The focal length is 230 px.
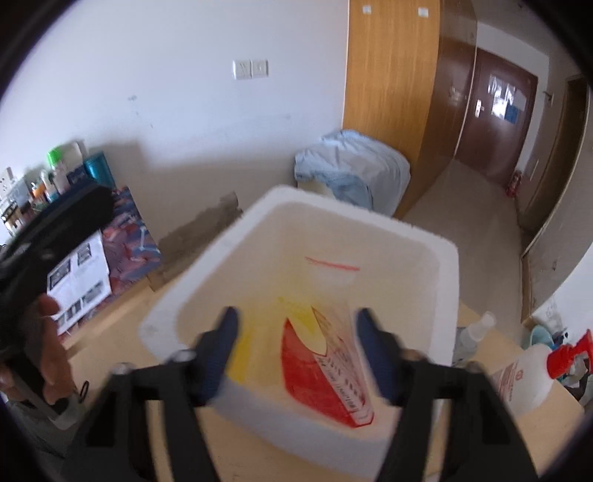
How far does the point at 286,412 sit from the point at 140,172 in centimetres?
93.6

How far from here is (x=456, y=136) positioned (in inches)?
88.89

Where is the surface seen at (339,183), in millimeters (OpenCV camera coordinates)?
(216, -355, 1120)

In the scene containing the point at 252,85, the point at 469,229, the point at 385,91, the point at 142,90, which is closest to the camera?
the point at 142,90

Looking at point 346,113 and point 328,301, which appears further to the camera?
point 346,113

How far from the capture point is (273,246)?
19.5cm

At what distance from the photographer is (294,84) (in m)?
0.953

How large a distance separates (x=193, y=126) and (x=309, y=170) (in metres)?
0.668

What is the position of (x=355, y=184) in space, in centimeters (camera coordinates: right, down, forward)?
(29.0, -34.0, 106.9)

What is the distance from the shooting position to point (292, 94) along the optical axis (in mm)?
986

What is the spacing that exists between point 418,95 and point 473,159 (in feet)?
8.642

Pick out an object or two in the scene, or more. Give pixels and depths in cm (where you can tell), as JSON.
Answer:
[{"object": "white pump bottle", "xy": [523, 375]}, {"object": "clear plastic bag", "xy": [326, 356]}, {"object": "white foam box", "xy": [208, 259], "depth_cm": 14.9}]

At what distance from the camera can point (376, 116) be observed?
1213 mm

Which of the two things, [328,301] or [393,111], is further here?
[393,111]

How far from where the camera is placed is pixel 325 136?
4.463 feet

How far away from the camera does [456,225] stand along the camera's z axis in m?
1.622

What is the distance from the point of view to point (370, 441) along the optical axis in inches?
2.85

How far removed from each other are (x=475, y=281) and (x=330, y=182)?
1212mm
